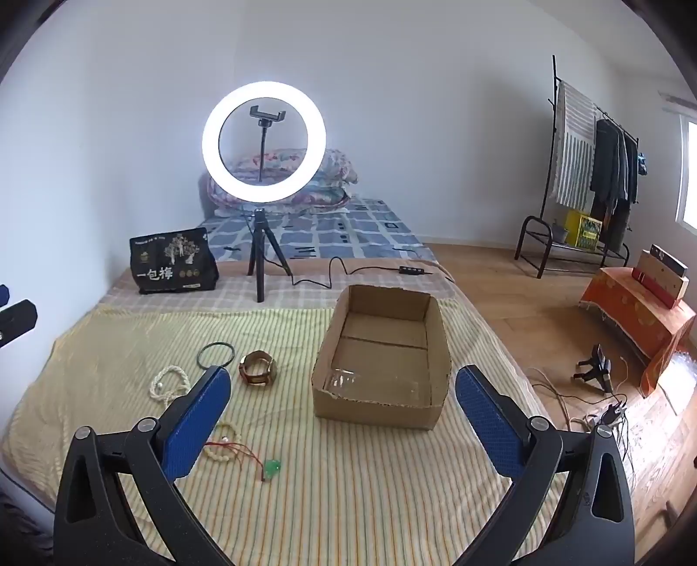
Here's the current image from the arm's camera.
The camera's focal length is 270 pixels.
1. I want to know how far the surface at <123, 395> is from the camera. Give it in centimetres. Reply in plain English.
The surface at <123, 395> sits about 29.6cm away.
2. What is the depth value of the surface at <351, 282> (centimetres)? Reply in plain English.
The depth is 64.9cm.
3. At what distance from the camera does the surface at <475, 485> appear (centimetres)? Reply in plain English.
22.6cm.
